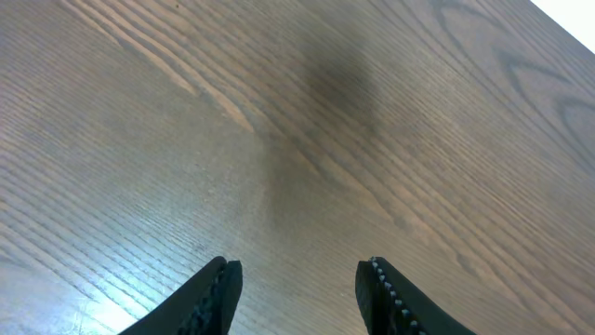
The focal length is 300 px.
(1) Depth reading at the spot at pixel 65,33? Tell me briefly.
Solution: Close to 0.250 m.
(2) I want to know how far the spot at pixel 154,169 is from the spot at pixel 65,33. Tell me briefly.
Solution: 0.136 m or so.
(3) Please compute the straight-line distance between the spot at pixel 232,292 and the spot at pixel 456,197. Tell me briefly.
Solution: Roughly 0.289 m in a straight line.
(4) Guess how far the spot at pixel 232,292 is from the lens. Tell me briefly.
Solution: I'd estimate 0.102 m.
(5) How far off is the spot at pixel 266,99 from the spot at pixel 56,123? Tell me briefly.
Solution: Roughly 0.172 m in a straight line.
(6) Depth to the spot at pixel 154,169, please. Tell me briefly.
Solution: Depth: 0.252 m.
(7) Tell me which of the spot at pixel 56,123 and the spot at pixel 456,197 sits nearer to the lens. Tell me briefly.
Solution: Pretty sure it's the spot at pixel 56,123.
